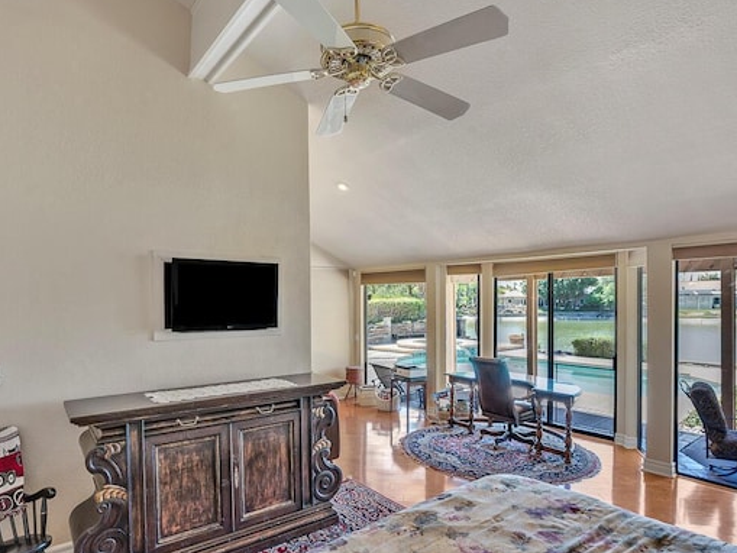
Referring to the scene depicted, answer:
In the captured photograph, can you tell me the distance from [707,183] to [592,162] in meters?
0.81

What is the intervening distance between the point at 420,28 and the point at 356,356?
18.9 ft

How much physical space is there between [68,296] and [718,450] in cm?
521

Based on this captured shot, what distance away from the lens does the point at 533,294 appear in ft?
19.4

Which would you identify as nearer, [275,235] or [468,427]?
[275,235]

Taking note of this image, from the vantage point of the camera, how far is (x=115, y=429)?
2.16 m

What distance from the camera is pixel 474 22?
161 cm

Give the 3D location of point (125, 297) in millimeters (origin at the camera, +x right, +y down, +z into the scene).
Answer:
(-1561, 135, 2689)

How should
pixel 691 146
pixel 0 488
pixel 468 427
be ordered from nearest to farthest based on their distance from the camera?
pixel 0 488 < pixel 691 146 < pixel 468 427

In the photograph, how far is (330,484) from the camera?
2981 mm

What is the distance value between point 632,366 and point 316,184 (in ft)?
13.6

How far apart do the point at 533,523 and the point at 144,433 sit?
1929 mm

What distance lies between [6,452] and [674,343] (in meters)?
5.23

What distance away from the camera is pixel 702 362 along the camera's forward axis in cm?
436

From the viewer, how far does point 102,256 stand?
8.59 feet

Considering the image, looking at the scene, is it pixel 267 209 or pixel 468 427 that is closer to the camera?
pixel 267 209

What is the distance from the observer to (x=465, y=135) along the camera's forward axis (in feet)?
11.6

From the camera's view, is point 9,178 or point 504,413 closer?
point 9,178

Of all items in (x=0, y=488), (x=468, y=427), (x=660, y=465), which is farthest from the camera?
(x=468, y=427)

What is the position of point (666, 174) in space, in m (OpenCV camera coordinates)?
(2.20, -0.75, 3.38)

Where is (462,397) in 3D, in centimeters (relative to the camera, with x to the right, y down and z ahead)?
(122, 158, 572)

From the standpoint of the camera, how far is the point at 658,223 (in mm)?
4065

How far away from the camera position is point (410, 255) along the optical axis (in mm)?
6482
